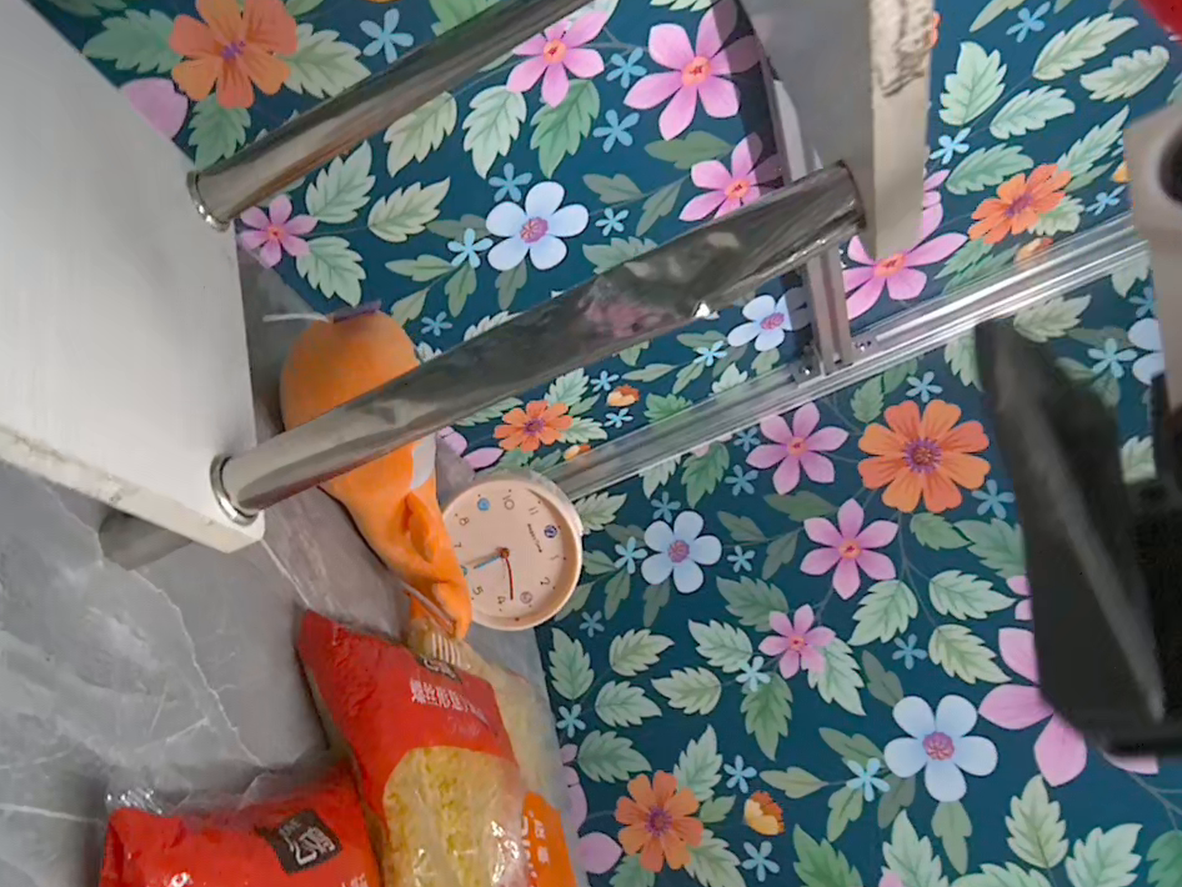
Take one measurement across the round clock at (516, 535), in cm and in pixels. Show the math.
Actual size ≈ 12.2 cm
Endpoints: (498, 475), (543, 622)
Size in the image = √((543 - 498)² + (622 - 475)²) = 154 px
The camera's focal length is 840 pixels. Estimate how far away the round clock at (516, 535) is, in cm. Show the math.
Distance from the camera = focal length · actual size / size in the image = 840 · 12.2 / 154 = 66.5 cm
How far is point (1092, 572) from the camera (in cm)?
15.0
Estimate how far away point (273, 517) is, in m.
0.511
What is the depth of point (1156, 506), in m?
0.187
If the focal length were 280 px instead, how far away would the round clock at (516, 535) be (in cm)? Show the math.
Distance from the camera = focal length · actual size / size in the image = 280 · 12.2 / 154 = 22.2 cm
